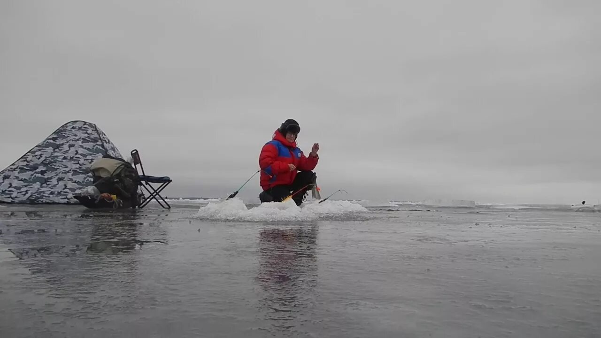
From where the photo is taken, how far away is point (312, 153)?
8953 mm

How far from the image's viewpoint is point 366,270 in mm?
2426

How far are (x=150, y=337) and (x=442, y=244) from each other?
329cm

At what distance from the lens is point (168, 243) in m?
3.49

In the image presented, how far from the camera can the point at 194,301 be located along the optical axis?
5.48ft

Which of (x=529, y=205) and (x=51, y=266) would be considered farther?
(x=529, y=205)

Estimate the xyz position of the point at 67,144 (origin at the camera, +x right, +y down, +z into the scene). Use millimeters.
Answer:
(-8169, -866, 13273)

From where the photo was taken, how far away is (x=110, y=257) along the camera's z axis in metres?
2.73

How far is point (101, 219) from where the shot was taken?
6348mm

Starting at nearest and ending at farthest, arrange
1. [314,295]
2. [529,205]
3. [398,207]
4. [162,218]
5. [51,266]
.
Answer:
1. [314,295]
2. [51,266]
3. [162,218]
4. [398,207]
5. [529,205]

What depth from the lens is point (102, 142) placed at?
46.0 ft

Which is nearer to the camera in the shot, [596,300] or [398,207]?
[596,300]

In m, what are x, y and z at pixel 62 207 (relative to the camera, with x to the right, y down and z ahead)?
(-7.27, 1.17, 11.56)

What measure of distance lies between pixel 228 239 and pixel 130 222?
278 cm

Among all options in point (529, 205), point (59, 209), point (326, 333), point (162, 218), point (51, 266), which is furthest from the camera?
point (529, 205)

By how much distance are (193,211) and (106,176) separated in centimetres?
256

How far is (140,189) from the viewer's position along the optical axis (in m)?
12.9

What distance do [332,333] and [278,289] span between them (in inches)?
24.8

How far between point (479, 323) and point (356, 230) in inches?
147

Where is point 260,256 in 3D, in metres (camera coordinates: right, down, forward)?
(-0.31, 0.67, 2.87)

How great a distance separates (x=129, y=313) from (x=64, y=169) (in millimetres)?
13432

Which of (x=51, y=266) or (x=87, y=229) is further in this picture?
(x=87, y=229)

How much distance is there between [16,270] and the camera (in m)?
2.25
